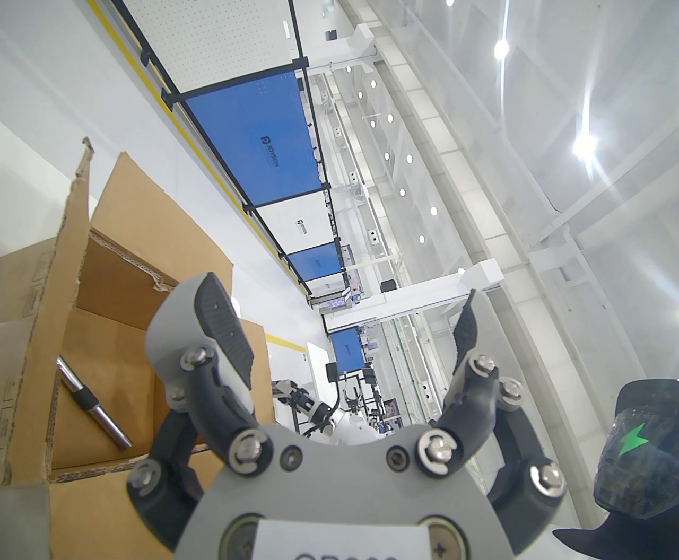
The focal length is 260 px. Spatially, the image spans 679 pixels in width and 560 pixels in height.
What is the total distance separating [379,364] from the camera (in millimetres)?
7404

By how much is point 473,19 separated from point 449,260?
4889 millimetres

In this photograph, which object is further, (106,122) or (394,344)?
(394,344)

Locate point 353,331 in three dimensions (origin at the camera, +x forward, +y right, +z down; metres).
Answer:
(6.933, 0.205, 1.383)

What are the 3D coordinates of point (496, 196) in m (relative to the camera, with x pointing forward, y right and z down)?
(5.287, 3.191, -1.783)

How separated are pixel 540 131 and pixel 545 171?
0.644 metres

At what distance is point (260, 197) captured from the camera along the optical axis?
10.205 ft

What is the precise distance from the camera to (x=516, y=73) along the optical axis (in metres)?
3.988

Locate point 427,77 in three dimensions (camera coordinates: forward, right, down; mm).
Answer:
(6089, 2014, -5059)

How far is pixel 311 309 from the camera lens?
611.0 centimetres

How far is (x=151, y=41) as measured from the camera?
157.4cm

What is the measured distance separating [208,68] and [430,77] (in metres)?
6.202

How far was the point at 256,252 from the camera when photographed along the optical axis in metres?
3.246

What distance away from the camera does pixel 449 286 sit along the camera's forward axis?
19.799 feet

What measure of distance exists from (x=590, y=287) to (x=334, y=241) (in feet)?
14.335

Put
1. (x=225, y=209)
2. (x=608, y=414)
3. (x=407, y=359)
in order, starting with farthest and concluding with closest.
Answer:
(x=407, y=359) > (x=608, y=414) > (x=225, y=209)

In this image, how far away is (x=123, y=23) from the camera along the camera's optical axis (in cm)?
148.5

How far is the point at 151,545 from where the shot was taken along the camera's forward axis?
21.6 centimetres

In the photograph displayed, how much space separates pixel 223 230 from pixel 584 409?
21.186ft

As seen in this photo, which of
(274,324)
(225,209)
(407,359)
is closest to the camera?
(225,209)

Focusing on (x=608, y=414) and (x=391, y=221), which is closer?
(x=608, y=414)

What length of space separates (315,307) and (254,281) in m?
3.651

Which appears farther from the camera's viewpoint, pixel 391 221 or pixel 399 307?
pixel 391 221
